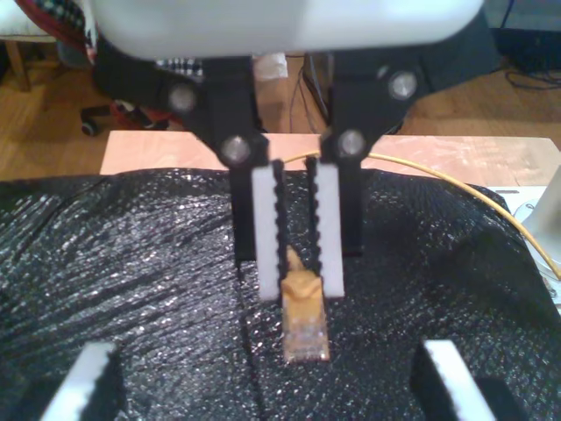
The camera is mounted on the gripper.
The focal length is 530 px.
The distance from the camera to the black bubble-wrap sheet seen at (132, 262) is 17.8 inches.
From where the picture was taken, the surface at (38, 276) is about 17.3 inches away.
The surface at (67, 146) lies at roughly 68.9 inches from the camera.
The depth of the surface at (31, 148) exceeds that of the surface at (434, 251) by 49.0 inches.
Seen from the camera, the surface at (532, 389) lies at a depth of 15.8 inches.
From the camera's viewpoint, the farther of the surface at (51, 160) and the surface at (493, 325) is the surface at (51, 160).
